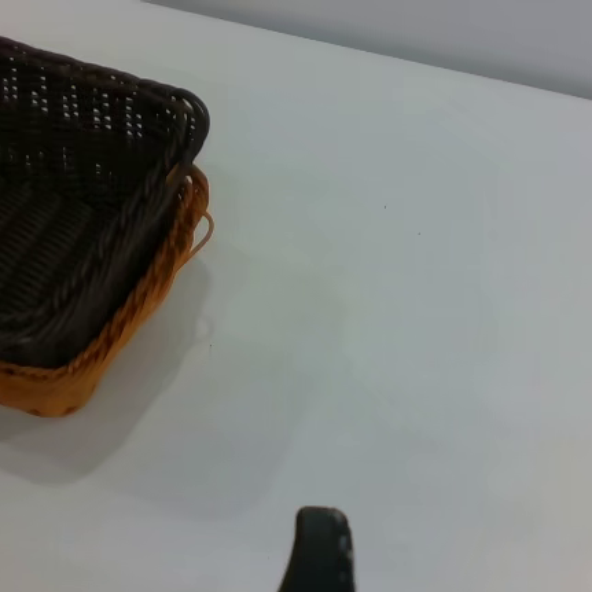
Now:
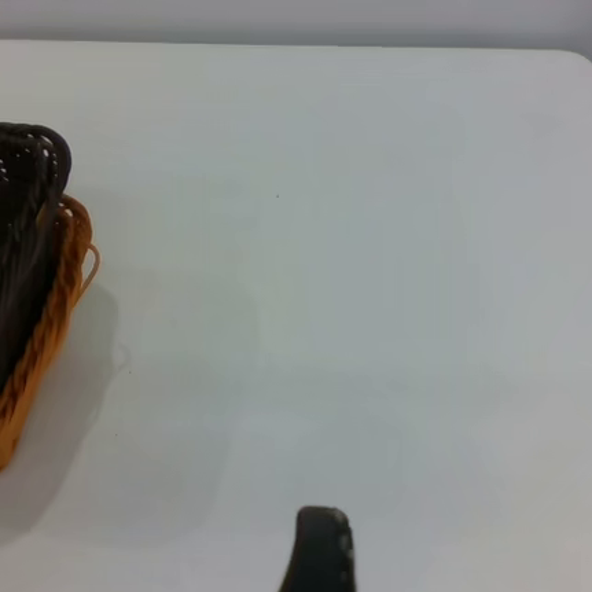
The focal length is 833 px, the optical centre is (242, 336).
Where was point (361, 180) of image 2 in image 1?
[474, 210]
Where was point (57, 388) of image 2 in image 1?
[141, 345]
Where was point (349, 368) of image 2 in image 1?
[427, 389]
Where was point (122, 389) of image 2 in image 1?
[203, 360]
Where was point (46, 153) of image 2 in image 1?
[185, 116]
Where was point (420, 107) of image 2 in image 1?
[546, 151]
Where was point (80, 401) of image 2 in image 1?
[161, 363]
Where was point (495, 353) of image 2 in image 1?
[575, 407]
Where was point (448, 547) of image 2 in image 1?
[494, 585]
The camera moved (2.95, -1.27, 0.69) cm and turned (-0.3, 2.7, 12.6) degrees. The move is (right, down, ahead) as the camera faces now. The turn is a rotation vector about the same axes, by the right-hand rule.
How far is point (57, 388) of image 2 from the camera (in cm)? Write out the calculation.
Match in image 1: (141, 345)
Lens distortion: small
Corrected for the turn = (141, 345) rotated by (0.3, -2.7, -12.6) degrees = (105, 367)
Parallax in x = 105 - 57 = 48 px
Pixels from centre = 105 - 242 = -137 px
Depth = (focal length * move right - pixels from centre * move ahead) / parallax = (833 * 2.95 - (-137) * 0.69) / 48 = (2457.35 - (-94.53)) / 48 = 2551.88 / 48 = 53.2 cm
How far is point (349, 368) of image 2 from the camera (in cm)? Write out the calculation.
Match in image 1: (427, 389)
Lens distortion: small
Corrected for the turn = (427, 389) rotated by (0.3, -2.7, -12.6) degrees = (393, 347)
Parallax in x = 393 - 349 = 44 px
Pixels from centre = 393 - 242 = 151 px
Depth = (focal length * move right - pixels from centre * move ahead) / parallax = (833 * 2.95 - 151 * 0.69) / 44 = (2457.35 - 104.19) / 44 = 2353.16 / 44 = 53.5 cm
